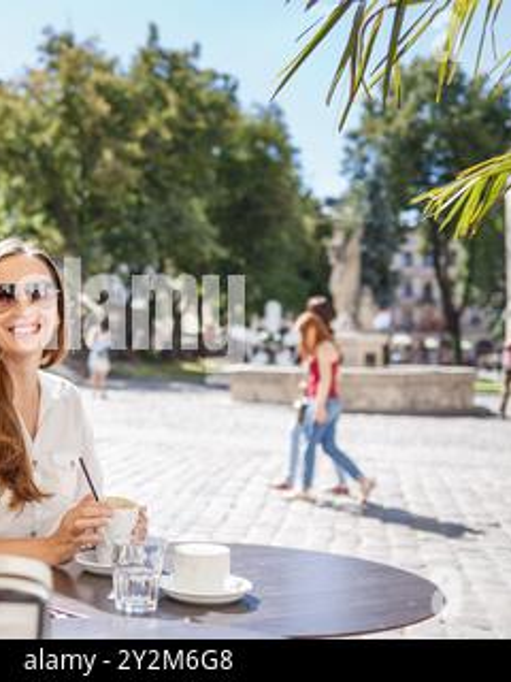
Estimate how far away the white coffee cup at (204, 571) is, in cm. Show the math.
Opposite edges: (171, 567), (230, 567)
True span ~ 13.3 cm
Span in the image = 230 - 171 = 59 px
Focal length ~ 940 px
Distance from the camera = focal length * true span / span in the image = 940 * 13.3 / 59 = 211.9 cm
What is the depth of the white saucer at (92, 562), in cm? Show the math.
Opposite edges: (76, 555), (111, 575)
True span ~ 9.7 cm
Span in the image = sqrt((111 - 76)**2 + (575 - 555)**2) = 40 px
Distance from the camera = focal length * true span / span in the image = 940 * 9.7 / 40 = 227.9 cm
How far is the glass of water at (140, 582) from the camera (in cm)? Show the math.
Opposite edges: (146, 537), (139, 616)
True span ~ 17.0 cm
Span in the image = sqrt((146 - 139)**2 + (616 - 537)**2) = 79 px
Distance from the camera = focal length * true span / span in the image = 940 * 17.0 / 79 = 202.3 cm
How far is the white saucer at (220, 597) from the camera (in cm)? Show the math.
Opposite edges: (160, 590), (252, 590)
True span ~ 20.6 cm
Span in the image = 252 - 160 = 92 px
Distance from the camera = focal length * true span / span in the image = 940 * 20.6 / 92 = 210.5 cm
